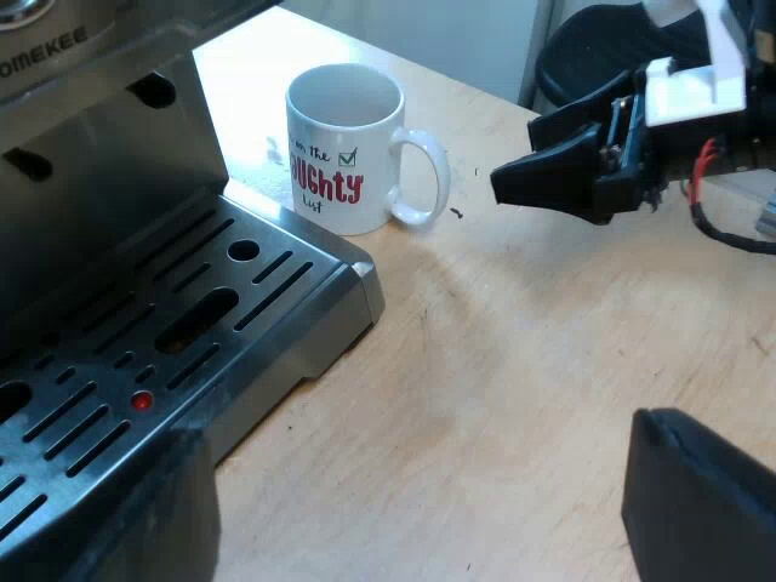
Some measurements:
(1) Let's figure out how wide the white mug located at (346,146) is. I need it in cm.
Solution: 10.3cm
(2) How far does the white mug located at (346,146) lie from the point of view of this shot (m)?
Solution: 0.475m
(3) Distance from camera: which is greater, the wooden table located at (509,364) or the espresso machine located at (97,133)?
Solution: the wooden table
